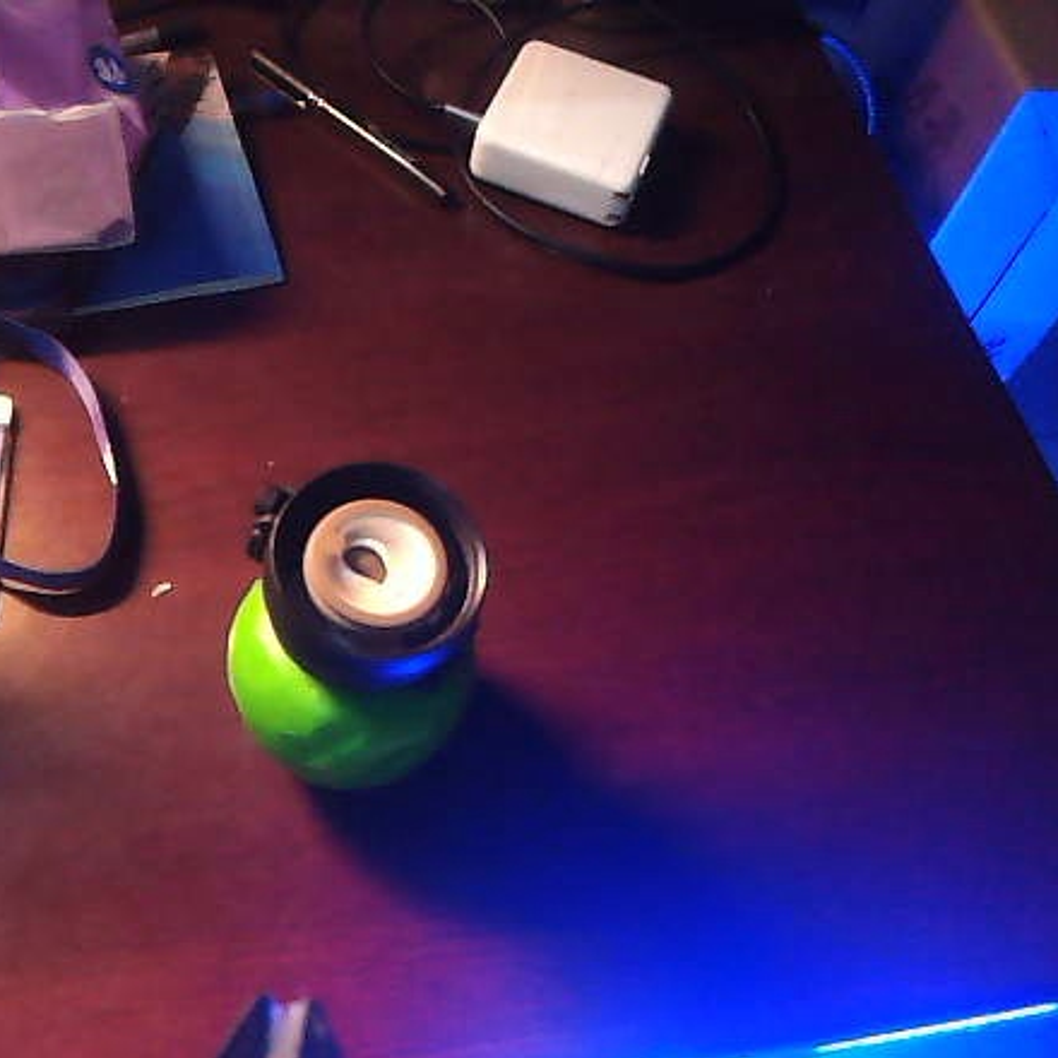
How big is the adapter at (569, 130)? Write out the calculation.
Actual span ~ 7.9 cm
Edge pixels: (491, 101), (647, 159)
Span in pixels = sqrt((647 - 491)**2 + (159 - 101)**2) = 166 px
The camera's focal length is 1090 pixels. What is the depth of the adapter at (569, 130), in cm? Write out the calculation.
Depth = focal length * actual span / span in pixels = 1090 * 7.9 / 166 = 51.9 cm
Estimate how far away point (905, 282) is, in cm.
52.5
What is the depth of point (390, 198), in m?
0.533
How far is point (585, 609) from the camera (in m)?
0.427
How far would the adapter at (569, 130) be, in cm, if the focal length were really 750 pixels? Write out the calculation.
Depth = focal length * actual span / span in pixels = 750 * 7.9 / 166 = 35.7 cm
